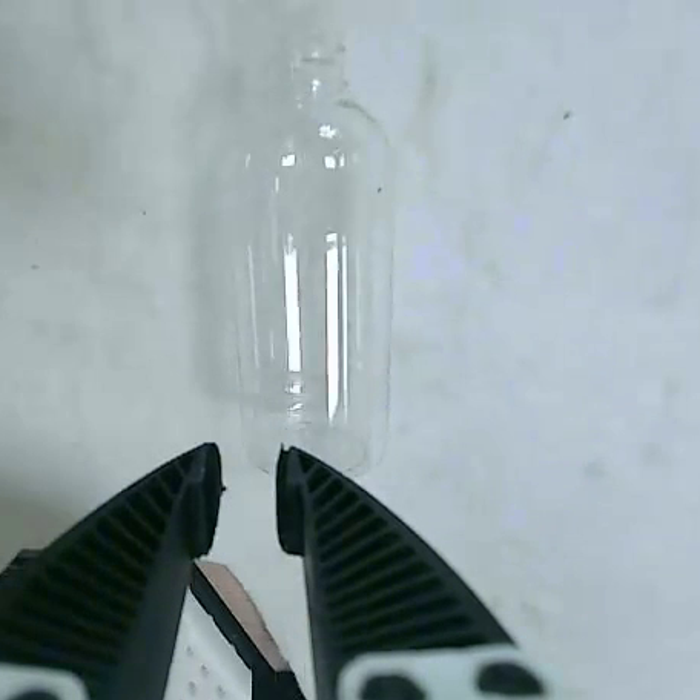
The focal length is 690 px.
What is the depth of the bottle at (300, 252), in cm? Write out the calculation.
Actual span ≈ 4.5 cm
Edge pixels: (234, 251), (390, 254)
Span in pixels = √((390 - 234)² + (254 - 251)²) = 156 px
Depth = focal length × actual span / span in pixels = 690 × 4.5 / 156 = 19.9 cm
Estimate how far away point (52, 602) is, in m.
0.094
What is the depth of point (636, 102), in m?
0.181
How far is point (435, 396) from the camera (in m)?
0.215
